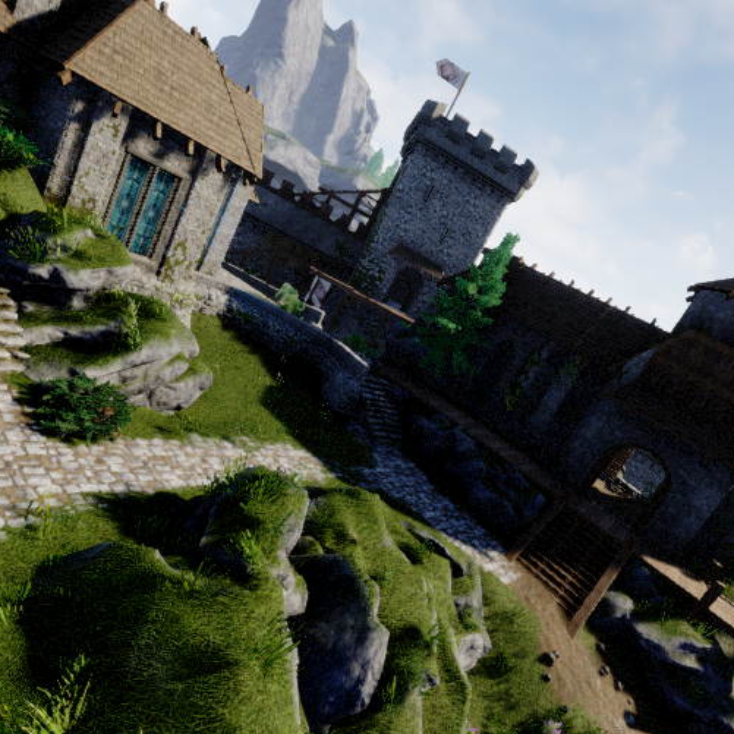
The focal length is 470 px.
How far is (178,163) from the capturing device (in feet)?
60.7

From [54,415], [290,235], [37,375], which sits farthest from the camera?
[290,235]

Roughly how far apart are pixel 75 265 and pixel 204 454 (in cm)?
607

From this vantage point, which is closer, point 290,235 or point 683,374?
point 683,374

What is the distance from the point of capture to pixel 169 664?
6.10 metres

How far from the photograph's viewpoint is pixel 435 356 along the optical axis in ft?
87.8

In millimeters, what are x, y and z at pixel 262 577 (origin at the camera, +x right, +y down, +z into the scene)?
(-1805, 3702, 8160)

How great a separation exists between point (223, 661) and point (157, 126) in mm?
17106

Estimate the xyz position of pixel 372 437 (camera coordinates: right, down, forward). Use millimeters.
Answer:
(318, 3290, 21687)

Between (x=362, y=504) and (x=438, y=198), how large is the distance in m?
36.0

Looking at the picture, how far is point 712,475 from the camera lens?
18.9 meters

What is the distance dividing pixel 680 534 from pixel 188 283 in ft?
78.9

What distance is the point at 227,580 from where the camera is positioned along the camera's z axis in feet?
26.4

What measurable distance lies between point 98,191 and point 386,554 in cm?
1550

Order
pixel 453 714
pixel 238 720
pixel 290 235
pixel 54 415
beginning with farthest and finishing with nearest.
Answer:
pixel 290 235, pixel 54 415, pixel 453 714, pixel 238 720

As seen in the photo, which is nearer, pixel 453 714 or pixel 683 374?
pixel 453 714

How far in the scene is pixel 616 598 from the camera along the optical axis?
16.4 m

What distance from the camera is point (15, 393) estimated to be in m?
11.2

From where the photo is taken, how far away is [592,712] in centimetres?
1335

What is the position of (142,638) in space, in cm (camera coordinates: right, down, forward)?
(-302, 368, 636)

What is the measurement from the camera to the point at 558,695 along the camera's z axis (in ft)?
43.4

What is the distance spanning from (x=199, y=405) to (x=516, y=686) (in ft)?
44.2

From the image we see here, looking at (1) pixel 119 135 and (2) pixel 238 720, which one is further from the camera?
(1) pixel 119 135
